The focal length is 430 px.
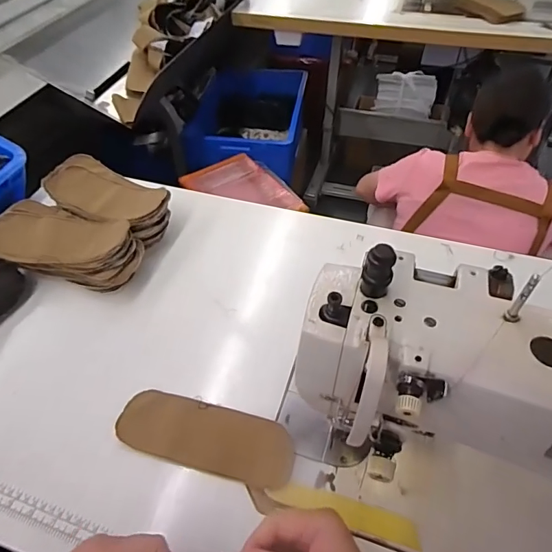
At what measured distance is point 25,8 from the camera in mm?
1089

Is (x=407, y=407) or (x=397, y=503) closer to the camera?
(x=407, y=407)

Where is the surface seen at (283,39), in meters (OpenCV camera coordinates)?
(0.021, -0.728, 1.339)

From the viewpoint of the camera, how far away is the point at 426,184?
998 mm

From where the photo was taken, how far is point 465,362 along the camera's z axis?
0.27 metres

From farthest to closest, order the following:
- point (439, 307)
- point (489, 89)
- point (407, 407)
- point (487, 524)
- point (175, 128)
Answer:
point (175, 128), point (489, 89), point (487, 524), point (439, 307), point (407, 407)

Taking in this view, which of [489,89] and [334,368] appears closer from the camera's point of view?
[334,368]

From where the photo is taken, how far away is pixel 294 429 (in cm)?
45.9

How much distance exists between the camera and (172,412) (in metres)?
0.46

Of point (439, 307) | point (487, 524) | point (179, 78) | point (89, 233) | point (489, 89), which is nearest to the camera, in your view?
point (439, 307)

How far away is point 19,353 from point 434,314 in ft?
1.59

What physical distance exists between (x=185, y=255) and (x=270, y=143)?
0.80m

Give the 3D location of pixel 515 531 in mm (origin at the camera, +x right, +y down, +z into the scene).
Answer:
(218, 234, 400)

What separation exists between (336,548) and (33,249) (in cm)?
50.6

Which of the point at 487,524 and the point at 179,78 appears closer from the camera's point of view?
the point at 487,524

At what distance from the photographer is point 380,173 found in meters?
1.13

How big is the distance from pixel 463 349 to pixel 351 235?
0.40 meters

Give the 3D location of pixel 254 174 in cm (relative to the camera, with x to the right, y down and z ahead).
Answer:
(-6.3, -29.4, 125.5)

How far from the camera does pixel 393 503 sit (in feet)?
1.36

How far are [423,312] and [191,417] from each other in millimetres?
286

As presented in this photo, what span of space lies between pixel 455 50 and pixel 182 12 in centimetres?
89.2

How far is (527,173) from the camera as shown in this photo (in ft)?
3.08

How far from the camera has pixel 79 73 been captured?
3.786ft
